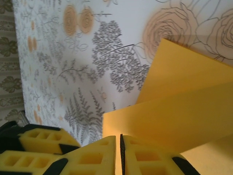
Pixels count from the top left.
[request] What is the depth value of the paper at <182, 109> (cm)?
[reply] Close to 8.1 cm.
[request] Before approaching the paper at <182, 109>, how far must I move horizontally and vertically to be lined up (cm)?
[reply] 3.6 cm to the right and 2.6 cm up.
